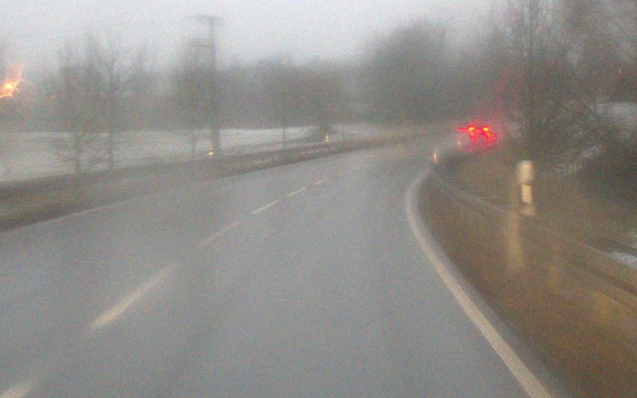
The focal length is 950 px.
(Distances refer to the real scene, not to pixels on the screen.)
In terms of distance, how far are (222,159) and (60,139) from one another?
6409 millimetres

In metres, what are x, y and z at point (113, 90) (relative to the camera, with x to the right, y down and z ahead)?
(-7.83, -3.96, 36.17)

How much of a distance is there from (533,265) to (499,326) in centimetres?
369

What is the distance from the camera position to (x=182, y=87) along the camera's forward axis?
1938 inches

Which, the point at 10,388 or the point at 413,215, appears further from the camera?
the point at 413,215

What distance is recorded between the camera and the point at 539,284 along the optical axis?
11.2 m

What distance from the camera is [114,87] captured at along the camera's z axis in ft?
119

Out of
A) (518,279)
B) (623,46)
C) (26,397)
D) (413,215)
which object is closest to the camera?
(26,397)

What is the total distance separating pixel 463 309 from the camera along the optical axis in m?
9.37

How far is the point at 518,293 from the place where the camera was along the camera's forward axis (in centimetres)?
1001

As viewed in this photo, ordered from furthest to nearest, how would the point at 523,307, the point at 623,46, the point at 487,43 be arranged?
the point at 487,43, the point at 623,46, the point at 523,307

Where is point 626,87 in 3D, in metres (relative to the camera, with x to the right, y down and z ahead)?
(6.15, -2.12, 18.79)

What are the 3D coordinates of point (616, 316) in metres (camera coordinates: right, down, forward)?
(2.59, 0.97, 8.29)

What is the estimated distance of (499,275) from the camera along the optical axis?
1152 cm

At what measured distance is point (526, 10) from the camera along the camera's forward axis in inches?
1372

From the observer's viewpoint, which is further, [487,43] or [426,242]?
[487,43]

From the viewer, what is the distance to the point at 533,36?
34.8 meters

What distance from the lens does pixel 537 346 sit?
7.59 meters

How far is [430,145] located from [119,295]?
85.1ft

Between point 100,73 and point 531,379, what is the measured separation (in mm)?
31611

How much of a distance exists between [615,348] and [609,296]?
0.80 m

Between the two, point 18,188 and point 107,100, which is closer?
point 18,188

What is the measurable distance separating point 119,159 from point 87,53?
398 cm
